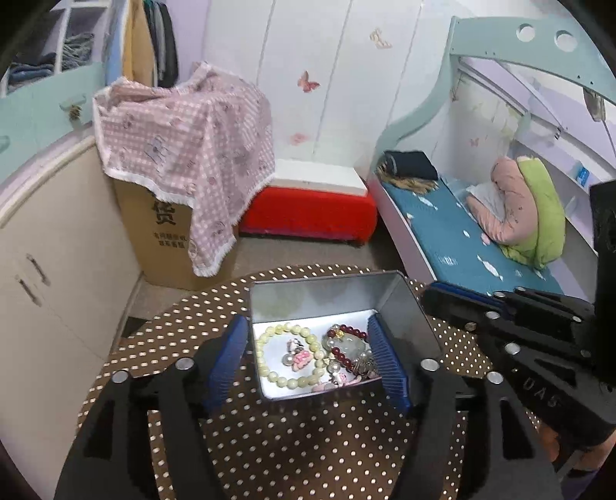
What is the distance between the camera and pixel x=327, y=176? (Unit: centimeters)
126.7 centimeters
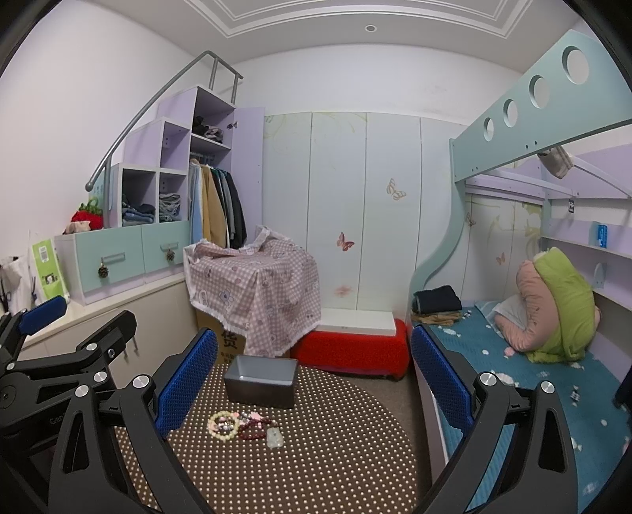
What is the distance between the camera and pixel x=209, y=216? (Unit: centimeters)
138.7 centimeters
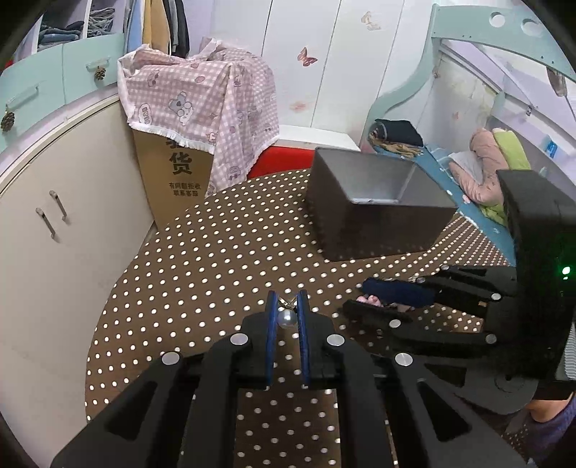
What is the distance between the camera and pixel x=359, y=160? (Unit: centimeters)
22.9 centimeters
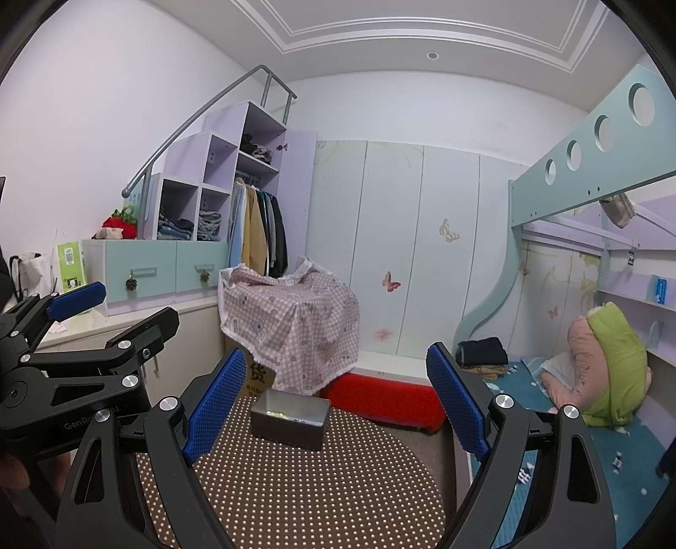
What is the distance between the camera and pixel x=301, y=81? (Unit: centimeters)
181.7 centimeters
